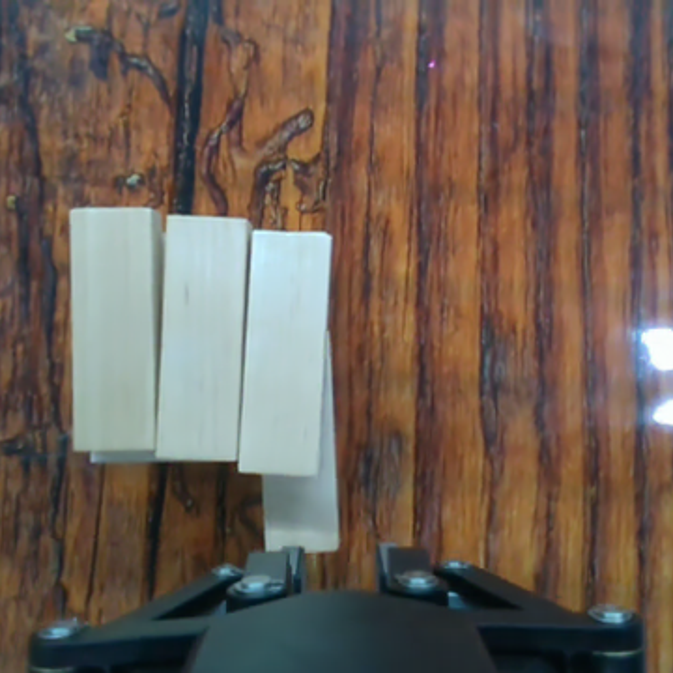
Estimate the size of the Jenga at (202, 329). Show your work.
True span: about 7.4 cm
Edge pixels: (196, 460), (208, 217)
Apparent span = sqrt((208 - 196)^2 + (460 - 217)^2) = 243 px
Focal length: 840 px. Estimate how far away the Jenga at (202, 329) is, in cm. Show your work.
Distance from the camera = focal length * true span / apparent span = 840 * 7.4 / 243 = 25.6 cm
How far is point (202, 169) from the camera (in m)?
0.348
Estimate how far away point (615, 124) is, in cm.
34.7
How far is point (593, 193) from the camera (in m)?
0.347
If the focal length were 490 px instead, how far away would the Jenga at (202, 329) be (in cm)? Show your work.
Distance from the camera = focal length * true span / apparent span = 490 * 7.4 / 243 = 14.9 cm
